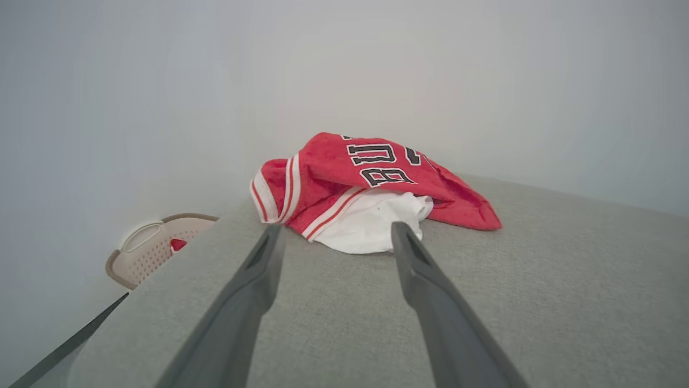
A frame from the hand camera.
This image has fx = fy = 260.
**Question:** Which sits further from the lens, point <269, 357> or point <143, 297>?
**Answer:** Point <143, 297>.

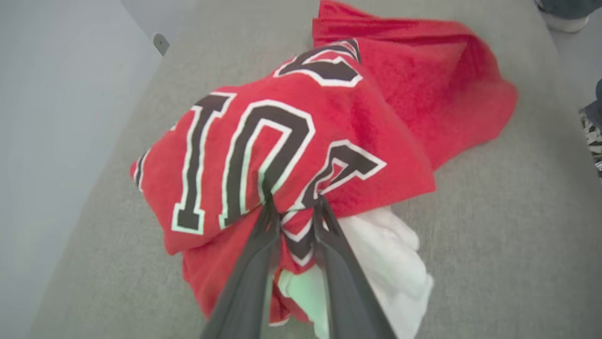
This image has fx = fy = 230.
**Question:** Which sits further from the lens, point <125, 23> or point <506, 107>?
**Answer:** Point <125, 23>.

